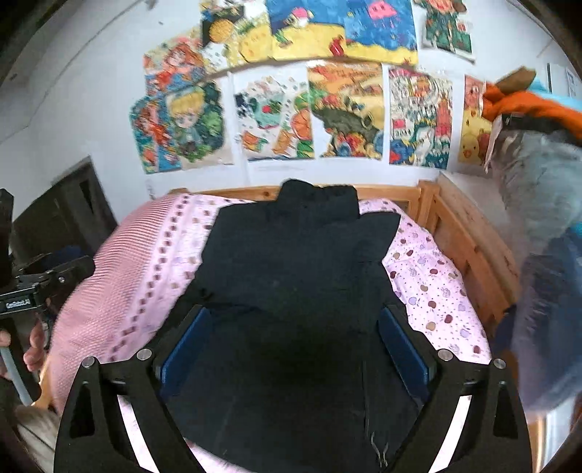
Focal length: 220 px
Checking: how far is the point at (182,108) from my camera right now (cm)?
69.3 centimetres.
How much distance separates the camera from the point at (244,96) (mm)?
654 millimetres.
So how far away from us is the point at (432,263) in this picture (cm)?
43.5 centimetres.
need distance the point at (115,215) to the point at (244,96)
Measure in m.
1.158 metres.
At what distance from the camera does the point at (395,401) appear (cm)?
23.5 centimetres.
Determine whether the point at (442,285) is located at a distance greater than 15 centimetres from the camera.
Yes.
